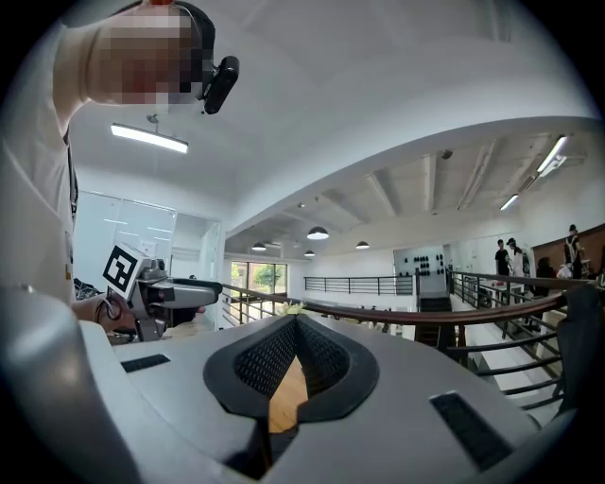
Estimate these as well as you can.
**Question:** Estimate, in the real 3D scene, the distance from the spot at pixel 252,189 to the spot at pixel 252,183. Roughly is fine.
**Answer:** 16 centimetres.

**Question:** Estimate, in the real 3D scene, the distance from the spot at pixel 206,212 to the spot at pixel 230,136. Roughly is fine.
**Answer:** 173 centimetres.

**Question:** Estimate, in the real 3D scene, the distance from the spot at pixel 359,131 to the spot at pixel 266,185. Roughly is fine.
**Answer:** 162 centimetres.

**Question:** Give me the range from the camera to the spot at pixel 421,263. Roughly is fine.
**Answer:** 626 centimetres.

**Question:** How far back from the lens is the spot at pixel 252,189? Roughly is fine.
**Answer:** 262 centimetres.

